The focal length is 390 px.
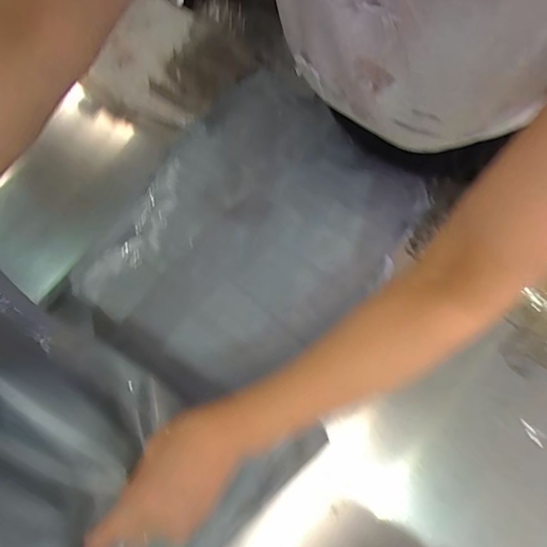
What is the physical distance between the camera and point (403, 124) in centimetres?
31.5

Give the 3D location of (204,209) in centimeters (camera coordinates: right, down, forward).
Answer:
(-9.3, -8.7, 53.7)

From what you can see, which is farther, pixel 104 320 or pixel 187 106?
pixel 187 106

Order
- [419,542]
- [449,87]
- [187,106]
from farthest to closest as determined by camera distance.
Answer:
[187,106]
[419,542]
[449,87]

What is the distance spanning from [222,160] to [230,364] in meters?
0.287

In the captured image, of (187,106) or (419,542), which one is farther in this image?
(187,106)

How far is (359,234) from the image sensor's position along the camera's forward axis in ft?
1.761

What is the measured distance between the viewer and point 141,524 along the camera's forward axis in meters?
0.287

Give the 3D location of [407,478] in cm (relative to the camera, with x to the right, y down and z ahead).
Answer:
(17.3, 26.5, 50.9)

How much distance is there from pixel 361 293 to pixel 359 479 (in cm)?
24.4

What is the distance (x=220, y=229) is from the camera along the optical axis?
0.530 metres

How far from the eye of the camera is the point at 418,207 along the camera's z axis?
54.8cm

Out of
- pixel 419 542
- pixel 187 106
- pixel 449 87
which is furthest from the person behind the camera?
pixel 187 106

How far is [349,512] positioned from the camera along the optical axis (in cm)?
50.6

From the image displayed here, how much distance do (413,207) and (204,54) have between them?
0.422 meters

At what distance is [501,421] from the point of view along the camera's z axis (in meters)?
0.495

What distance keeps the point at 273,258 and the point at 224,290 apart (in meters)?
0.075

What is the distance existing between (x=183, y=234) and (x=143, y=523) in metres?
0.332

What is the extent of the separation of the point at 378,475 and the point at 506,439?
0.165 m

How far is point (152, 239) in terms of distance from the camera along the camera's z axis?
51.4 centimetres

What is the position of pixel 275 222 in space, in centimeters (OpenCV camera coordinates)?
(0.3, -6.7, 52.2)

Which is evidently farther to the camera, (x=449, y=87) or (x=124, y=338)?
(x=124, y=338)

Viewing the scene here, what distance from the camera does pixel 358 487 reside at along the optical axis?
0.513m
